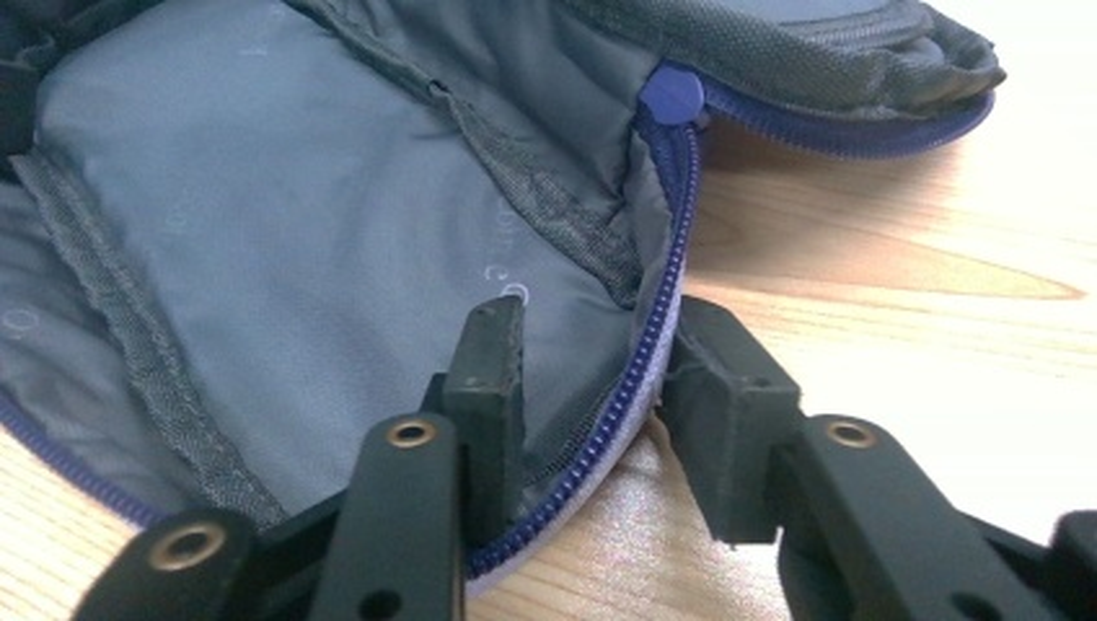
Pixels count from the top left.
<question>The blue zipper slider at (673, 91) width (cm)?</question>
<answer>1.2</answer>
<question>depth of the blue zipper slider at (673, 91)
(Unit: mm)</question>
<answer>107</answer>
